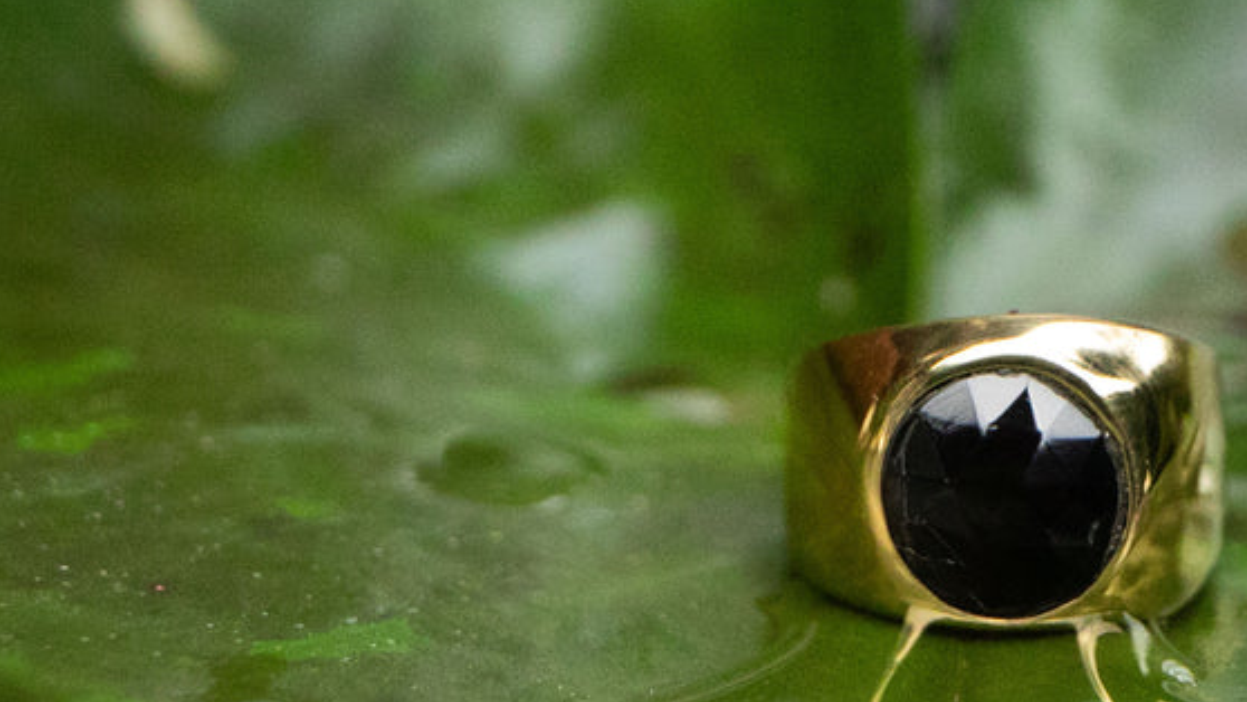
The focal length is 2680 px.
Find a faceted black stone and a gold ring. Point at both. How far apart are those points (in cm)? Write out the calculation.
Faceted black stone: pixel (1004, 495), depth ≈ 13.6 cm
Gold ring: pixel (1006, 470), depth ≈ 13.7 cm
Difference in the image plane ≈ 0.1 cm
Depth difference = 13.7 − 13.6 = 0.1 cm
Total distance = √(difference in the image plane² + depth difference²) = √(0.1² + 0.1²) = 0.1 cm
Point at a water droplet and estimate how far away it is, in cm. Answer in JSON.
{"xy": [506, 470], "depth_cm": 14.7}
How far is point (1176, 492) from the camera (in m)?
0.14
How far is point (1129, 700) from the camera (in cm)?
12.7
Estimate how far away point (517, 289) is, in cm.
17.2
